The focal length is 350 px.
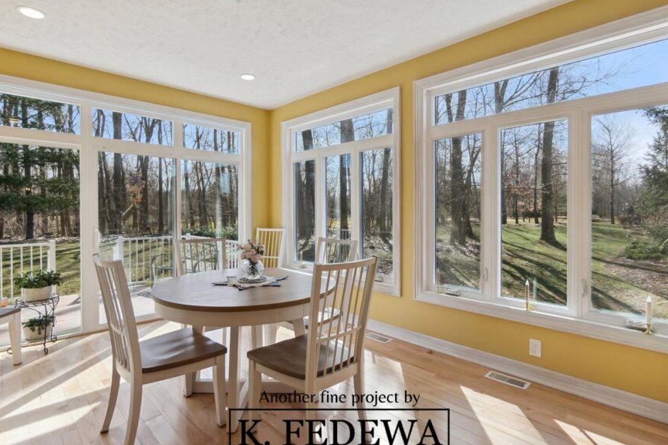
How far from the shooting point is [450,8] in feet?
8.58

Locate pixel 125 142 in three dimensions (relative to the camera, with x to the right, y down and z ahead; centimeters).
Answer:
(-239, -92, 398)

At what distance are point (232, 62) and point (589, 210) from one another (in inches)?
134

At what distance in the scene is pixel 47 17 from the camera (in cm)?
265

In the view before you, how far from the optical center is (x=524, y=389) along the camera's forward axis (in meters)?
2.63

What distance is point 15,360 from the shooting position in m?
3.01

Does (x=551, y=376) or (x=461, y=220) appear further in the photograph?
(x=461, y=220)

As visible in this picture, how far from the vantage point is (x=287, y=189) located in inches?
198

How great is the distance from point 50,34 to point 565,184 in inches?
172

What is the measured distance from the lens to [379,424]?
7.30ft

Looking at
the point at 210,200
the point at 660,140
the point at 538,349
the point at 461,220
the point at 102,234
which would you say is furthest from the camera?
the point at 210,200

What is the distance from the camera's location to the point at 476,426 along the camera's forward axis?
2195 millimetres

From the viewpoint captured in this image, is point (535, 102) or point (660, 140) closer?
point (660, 140)

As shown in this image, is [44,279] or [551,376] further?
[44,279]

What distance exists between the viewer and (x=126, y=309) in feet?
5.87

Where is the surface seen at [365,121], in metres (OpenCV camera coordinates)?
(0.36, -1.18, 4.06)

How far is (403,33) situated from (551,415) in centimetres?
304

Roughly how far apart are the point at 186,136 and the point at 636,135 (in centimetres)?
452

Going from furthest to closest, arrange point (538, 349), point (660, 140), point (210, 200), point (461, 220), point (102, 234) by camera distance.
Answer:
1. point (210, 200)
2. point (102, 234)
3. point (461, 220)
4. point (538, 349)
5. point (660, 140)

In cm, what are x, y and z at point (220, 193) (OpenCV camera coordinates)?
(-158, -42, 489)

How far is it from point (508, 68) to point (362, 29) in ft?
4.10

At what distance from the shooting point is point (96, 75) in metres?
3.70

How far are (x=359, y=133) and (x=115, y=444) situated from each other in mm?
3464
